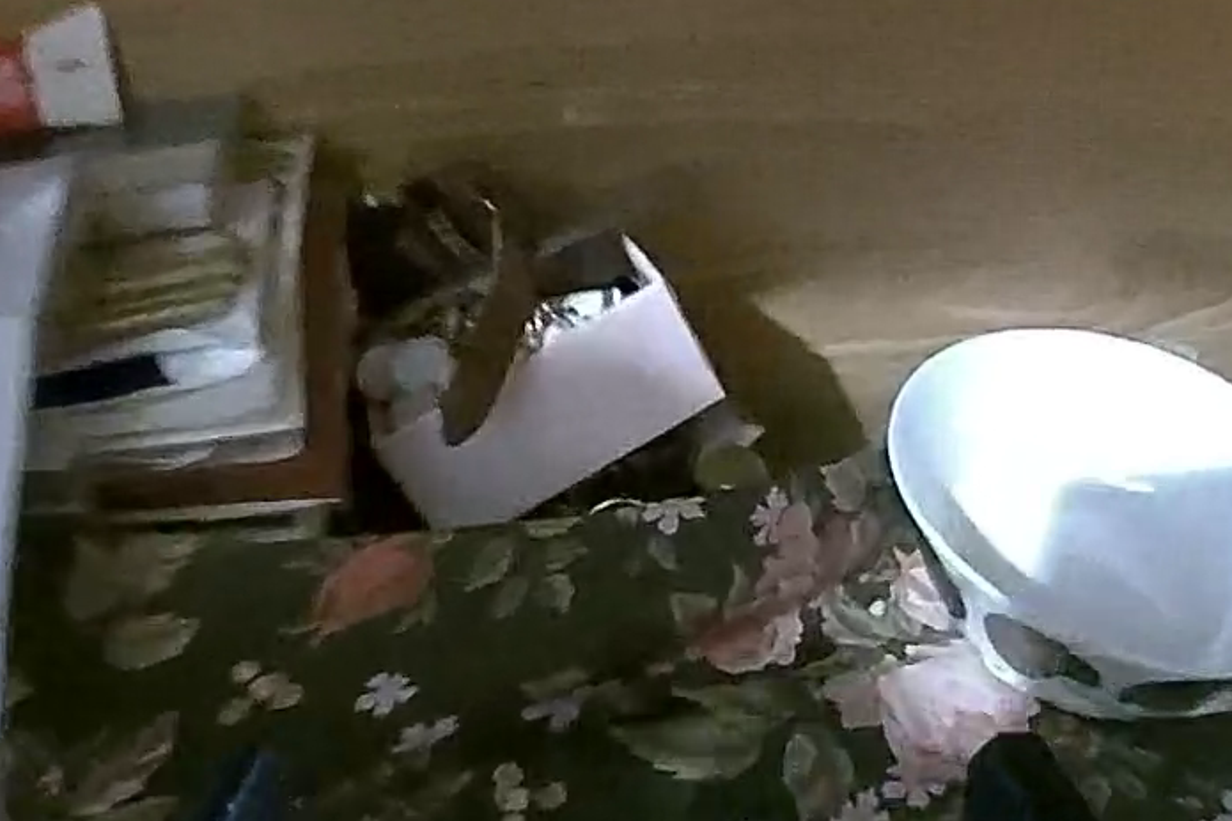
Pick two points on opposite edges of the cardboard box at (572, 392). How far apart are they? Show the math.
Physical span ≈ 7.0 cm
Edges: (414, 504), (683, 315)
Span in pixels = √((683 - 414)² + (504 - 315)²) = 329 px
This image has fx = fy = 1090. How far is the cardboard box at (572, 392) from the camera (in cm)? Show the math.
Distance = focal length × physical span / span in pixels = 1090 × 7.0 / 329 = 23.2 cm
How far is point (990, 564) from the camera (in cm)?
31.6
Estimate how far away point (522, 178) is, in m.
0.271
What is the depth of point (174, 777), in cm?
18.2
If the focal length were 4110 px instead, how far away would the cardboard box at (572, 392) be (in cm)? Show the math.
Distance = focal length × physical span / span in pixels = 4110 × 7.0 / 329 = 87.4 cm
